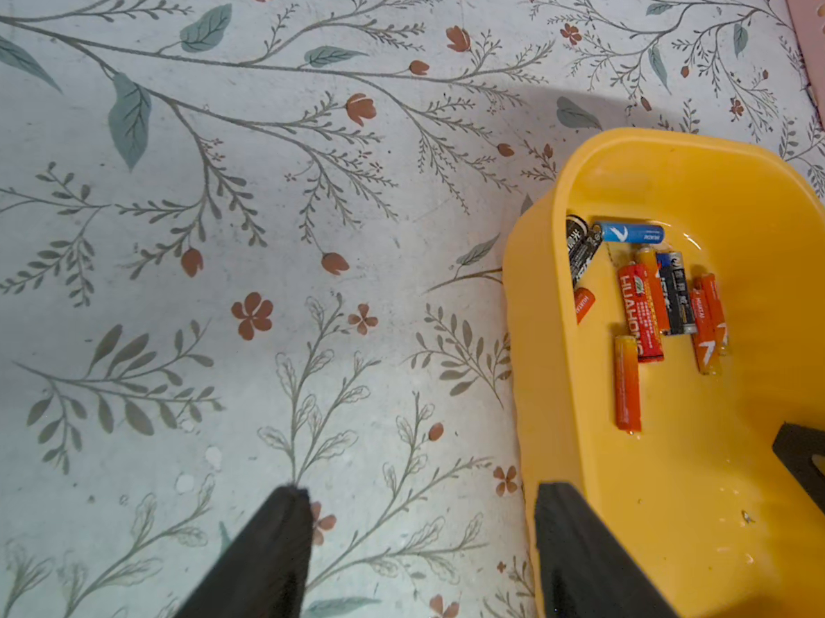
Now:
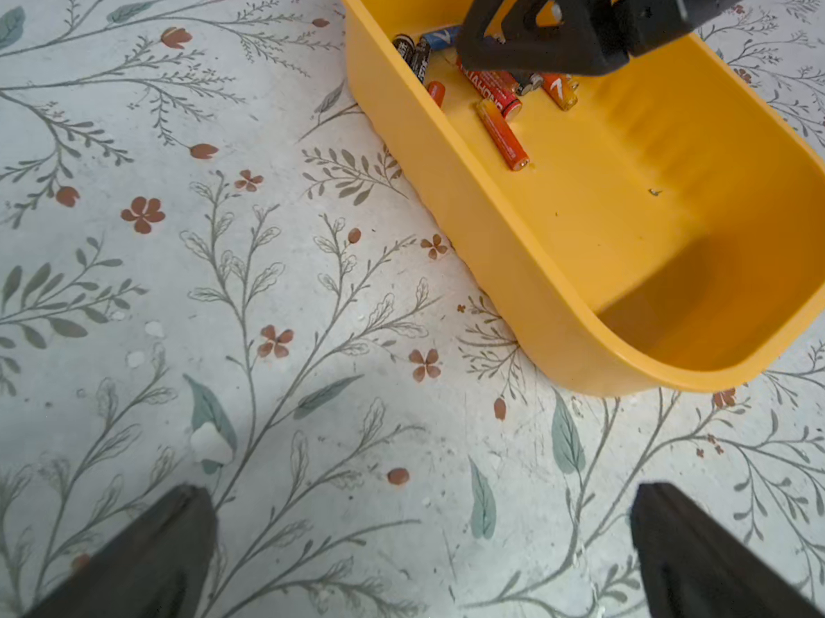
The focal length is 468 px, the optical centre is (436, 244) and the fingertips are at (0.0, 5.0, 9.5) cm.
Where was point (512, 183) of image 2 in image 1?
[610, 445]
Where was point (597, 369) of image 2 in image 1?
out of view
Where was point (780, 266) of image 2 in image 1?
out of view
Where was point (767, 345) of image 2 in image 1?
out of view
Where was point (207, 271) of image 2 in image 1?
[285, 411]
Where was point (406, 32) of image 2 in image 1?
[584, 207]
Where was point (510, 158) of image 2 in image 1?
[621, 414]
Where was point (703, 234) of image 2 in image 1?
[773, 592]
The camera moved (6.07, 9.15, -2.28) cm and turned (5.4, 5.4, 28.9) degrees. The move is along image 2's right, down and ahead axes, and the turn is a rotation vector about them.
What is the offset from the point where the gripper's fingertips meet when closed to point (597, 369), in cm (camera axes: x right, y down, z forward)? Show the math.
Match in image 1: out of view, so can't triangulate
Depth ~ 16.3 cm
Right of the camera ~ 5.6 cm
Down from the camera ~ 4.1 cm
From the fingertips = (right, down, depth) - fingertips = (5.6, 4.1, 16.3) - (0.0, 5.0, 9.5) = (5.6, -0.9, 6.8) cm
If I closed now, would that point be between the fingertips? no
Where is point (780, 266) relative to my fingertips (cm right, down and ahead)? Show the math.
Match in image 1: out of view, so can't triangulate
Depth ~ 21.3 cm
Right of the camera = (x - centre x) * depth / focal length = (780 - 436) * 21.3 / 468 = 15.7 cm
Down from the camera = (y - centre y) * depth / focal length = (266 - 244) * 21.3 / 468 = 1.0 cm
From the fingertips = (right, down, depth) - fingertips = (15.7, 1.0, 21.3) - (0.0, 5.0, 9.5) = (15.7, -4.0, 11.8) cm
If I closed now, would that point be between the fingertips? no
